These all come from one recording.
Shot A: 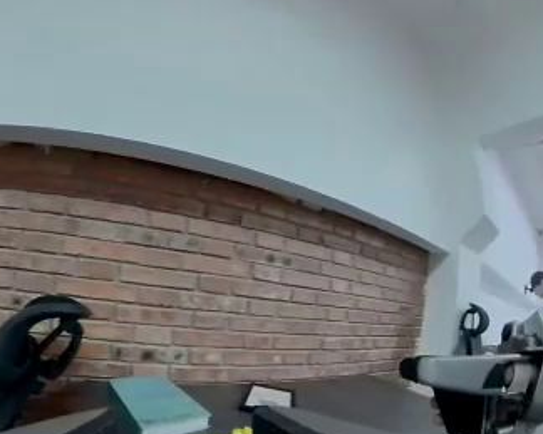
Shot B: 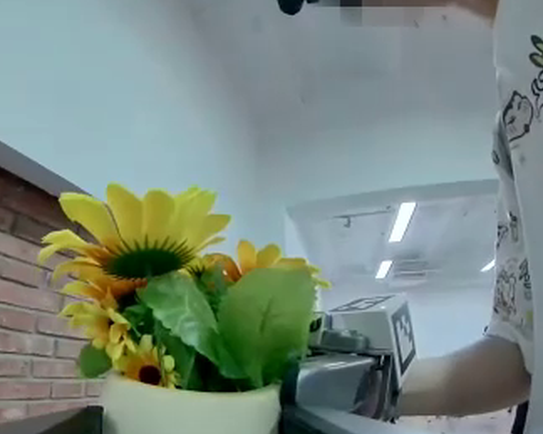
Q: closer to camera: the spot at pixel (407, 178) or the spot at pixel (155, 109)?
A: spot at pixel (155, 109)
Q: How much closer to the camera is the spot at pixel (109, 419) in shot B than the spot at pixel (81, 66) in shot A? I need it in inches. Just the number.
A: 19.0
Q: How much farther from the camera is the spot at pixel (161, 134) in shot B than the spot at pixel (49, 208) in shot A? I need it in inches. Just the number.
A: 14.4
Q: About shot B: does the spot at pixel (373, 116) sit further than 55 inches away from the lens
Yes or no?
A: Yes
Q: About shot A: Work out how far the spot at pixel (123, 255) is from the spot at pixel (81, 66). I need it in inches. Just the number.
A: 21.6
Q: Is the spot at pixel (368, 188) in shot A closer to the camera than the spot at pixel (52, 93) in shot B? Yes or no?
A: No
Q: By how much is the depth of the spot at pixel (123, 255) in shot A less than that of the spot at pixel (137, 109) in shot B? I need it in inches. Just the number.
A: 6.9
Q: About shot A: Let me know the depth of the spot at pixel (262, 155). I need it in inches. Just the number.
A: 30.6
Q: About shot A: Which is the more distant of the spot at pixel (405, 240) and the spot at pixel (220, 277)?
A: spot at pixel (405, 240)
